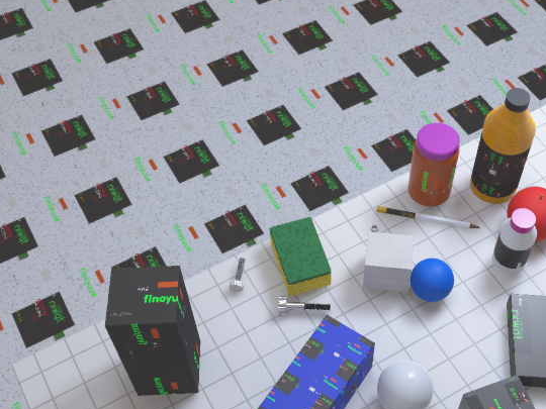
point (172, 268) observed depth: 91.0 centimeters.
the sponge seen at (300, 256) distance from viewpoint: 109.0 centimeters.
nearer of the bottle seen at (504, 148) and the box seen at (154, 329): The box.
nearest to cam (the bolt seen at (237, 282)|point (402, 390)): Point (402, 390).
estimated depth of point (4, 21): 234.2 centimeters.
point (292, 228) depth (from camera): 111.5 centimeters.
